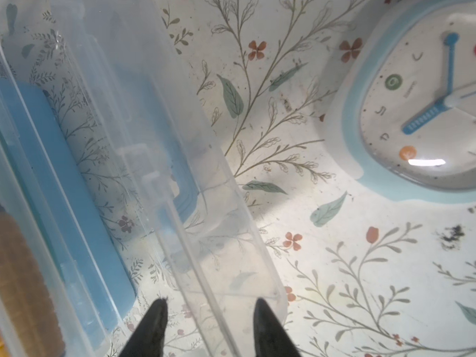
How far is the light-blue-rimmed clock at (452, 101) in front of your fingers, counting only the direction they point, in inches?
2.3 in more.

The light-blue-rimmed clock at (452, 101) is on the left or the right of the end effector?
I'd say right.

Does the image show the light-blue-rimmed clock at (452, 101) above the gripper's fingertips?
Yes.

